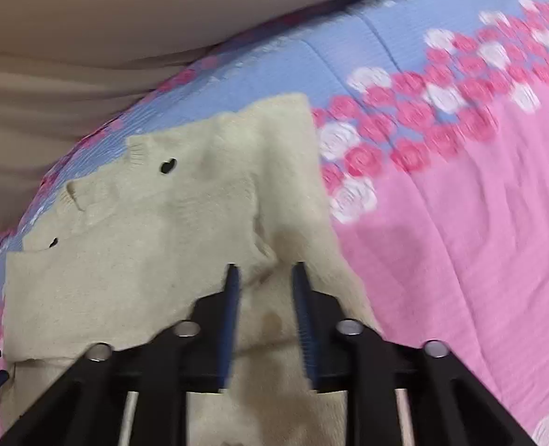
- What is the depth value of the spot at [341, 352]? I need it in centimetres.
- 7.6 cm
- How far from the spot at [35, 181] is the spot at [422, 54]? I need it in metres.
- 0.704 m
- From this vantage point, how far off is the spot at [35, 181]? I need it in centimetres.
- 45.9 cm
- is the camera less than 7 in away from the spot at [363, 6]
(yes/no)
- No
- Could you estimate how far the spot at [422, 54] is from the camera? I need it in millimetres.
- 220 mm
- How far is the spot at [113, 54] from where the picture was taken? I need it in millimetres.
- 307 mm
